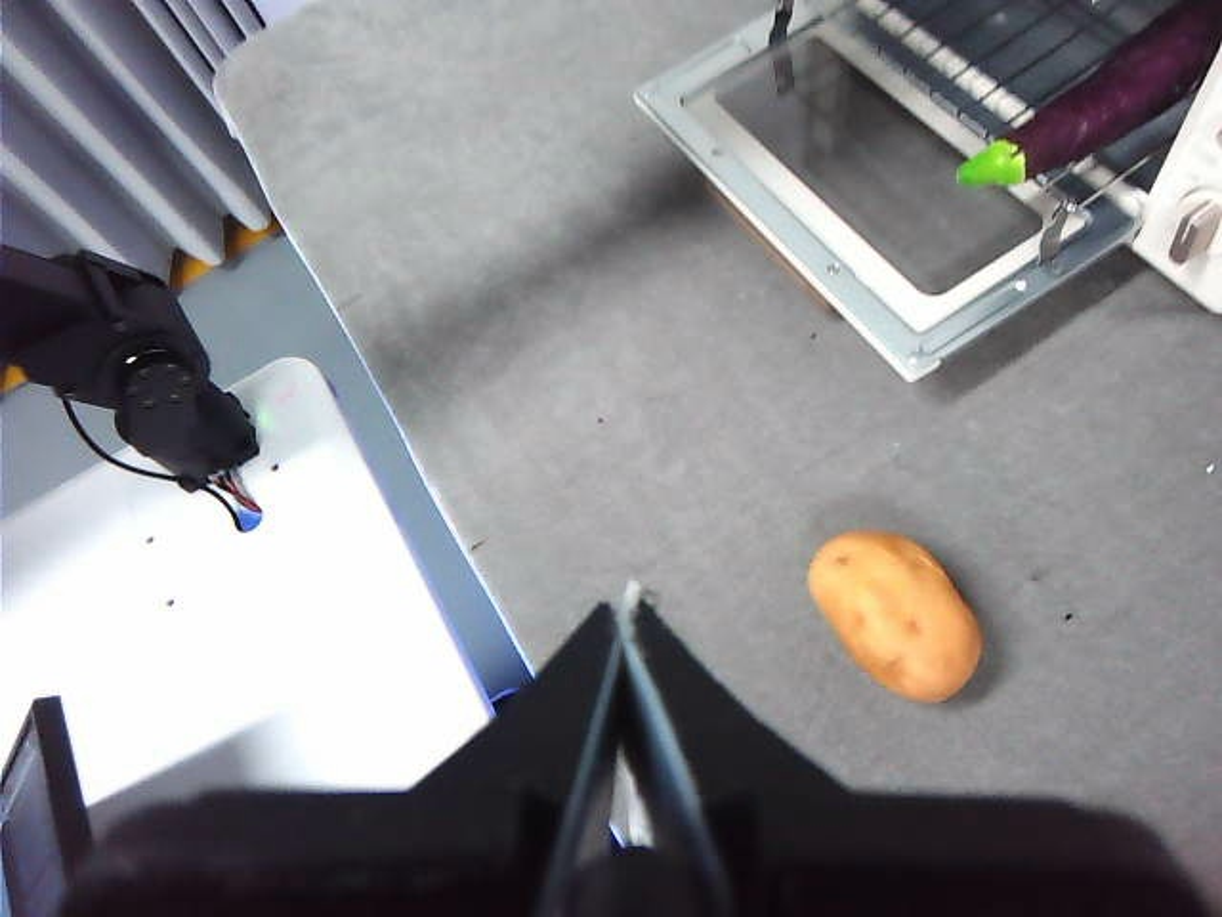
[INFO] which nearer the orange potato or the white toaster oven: the orange potato
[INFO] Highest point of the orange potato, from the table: 5.2 cm
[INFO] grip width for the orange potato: 5.9 cm
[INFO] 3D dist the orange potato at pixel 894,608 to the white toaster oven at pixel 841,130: 36.4 cm
